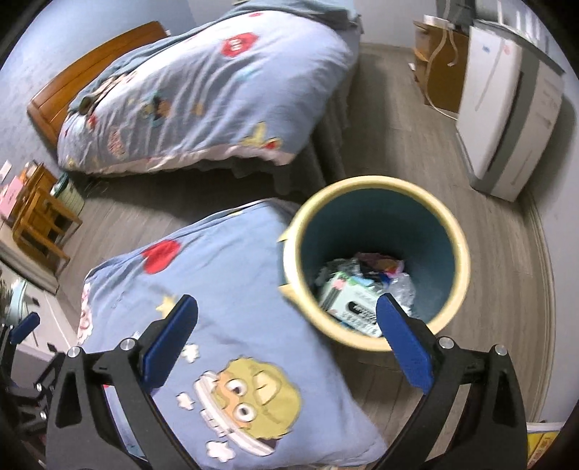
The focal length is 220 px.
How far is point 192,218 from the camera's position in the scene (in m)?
0.73

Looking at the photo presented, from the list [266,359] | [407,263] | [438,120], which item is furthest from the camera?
[438,120]

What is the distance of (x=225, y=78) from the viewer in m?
0.33

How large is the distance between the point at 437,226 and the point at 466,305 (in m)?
0.32

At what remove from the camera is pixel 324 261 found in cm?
43.5

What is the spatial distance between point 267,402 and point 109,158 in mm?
1050

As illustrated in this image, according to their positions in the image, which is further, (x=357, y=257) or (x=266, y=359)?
(x=357, y=257)

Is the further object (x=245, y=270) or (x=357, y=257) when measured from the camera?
(x=357, y=257)

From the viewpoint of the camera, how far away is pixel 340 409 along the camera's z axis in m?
0.21

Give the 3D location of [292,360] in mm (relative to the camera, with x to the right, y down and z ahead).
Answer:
(7, 151, 243)

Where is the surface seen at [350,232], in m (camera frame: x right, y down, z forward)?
(0.122, -0.009, 0.415)

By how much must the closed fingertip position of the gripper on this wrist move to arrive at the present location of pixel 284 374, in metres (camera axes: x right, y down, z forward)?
(-0.004, 0.131, 0.105)

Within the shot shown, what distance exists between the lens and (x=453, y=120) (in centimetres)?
80.3

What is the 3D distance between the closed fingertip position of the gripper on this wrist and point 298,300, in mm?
134

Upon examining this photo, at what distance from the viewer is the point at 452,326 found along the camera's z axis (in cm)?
39.9

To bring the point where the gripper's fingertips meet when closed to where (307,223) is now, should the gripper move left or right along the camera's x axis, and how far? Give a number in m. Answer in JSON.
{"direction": "right", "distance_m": 0.028}

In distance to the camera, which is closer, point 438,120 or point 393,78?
point 438,120

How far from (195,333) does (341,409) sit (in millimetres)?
229

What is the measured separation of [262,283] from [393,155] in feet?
2.31

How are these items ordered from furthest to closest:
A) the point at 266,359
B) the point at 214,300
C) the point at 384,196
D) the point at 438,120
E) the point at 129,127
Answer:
the point at 438,120, the point at 129,127, the point at 384,196, the point at 214,300, the point at 266,359

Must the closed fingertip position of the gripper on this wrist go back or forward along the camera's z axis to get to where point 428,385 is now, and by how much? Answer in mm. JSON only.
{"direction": "back", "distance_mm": 80}

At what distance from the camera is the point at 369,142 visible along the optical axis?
30.74 inches

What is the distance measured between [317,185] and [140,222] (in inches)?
29.50

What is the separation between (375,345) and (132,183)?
1.28m

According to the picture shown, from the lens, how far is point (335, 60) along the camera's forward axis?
261 mm

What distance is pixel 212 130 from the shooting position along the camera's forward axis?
1.280 ft

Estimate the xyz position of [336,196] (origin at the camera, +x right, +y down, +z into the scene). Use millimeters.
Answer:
(77, -63, 338)
